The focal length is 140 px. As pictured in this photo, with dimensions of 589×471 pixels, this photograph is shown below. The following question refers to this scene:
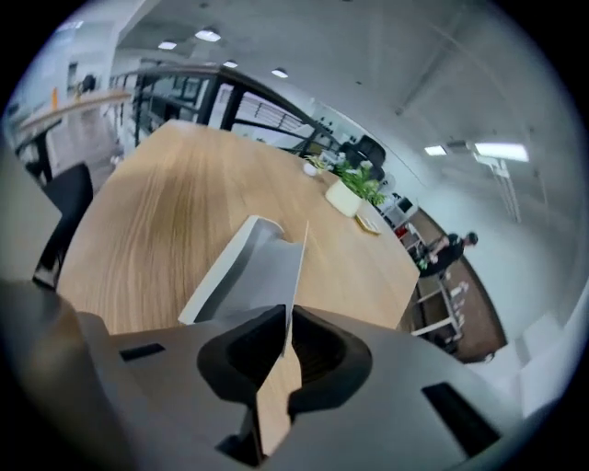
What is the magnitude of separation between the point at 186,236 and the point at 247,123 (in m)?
0.870

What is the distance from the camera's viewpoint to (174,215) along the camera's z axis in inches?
5.85

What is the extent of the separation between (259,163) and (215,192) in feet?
0.714

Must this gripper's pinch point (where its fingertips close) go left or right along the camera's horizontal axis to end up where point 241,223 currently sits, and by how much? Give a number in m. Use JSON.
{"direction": "left", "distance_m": 0.068}

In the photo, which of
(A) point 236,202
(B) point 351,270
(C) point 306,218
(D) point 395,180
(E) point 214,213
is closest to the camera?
(E) point 214,213

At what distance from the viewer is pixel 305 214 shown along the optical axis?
0.312m

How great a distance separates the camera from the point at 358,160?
42.18 inches

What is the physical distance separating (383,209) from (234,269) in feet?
19.693

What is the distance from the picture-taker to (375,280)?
30.3 cm

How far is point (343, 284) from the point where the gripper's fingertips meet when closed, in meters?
0.163

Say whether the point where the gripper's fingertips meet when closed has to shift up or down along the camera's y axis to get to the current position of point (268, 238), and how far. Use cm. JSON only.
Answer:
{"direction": "up", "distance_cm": 5.2}

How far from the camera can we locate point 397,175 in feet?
13.421

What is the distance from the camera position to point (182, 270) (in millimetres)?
120

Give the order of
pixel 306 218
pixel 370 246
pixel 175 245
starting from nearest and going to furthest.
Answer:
pixel 175 245, pixel 306 218, pixel 370 246

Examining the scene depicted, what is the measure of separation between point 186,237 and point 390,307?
16.25 inches

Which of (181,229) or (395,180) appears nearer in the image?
(181,229)

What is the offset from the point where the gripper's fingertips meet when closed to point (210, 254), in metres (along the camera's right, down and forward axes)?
(-0.087, -0.035, 0.041)

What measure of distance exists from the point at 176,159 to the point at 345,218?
1.560 ft

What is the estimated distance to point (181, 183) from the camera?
186 mm

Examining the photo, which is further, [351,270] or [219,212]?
[351,270]

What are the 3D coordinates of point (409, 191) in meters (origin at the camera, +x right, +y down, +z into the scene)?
(4.285, -1.692, 4.036)

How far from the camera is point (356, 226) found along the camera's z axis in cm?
44.6

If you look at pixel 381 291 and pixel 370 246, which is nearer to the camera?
pixel 381 291

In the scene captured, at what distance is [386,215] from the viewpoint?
4.899 m

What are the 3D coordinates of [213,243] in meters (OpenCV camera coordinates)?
(-0.096, 0.006, 0.158)

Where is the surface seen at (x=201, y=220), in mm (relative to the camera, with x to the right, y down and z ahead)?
(-122, -24, 168)

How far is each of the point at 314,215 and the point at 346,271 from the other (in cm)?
15.0
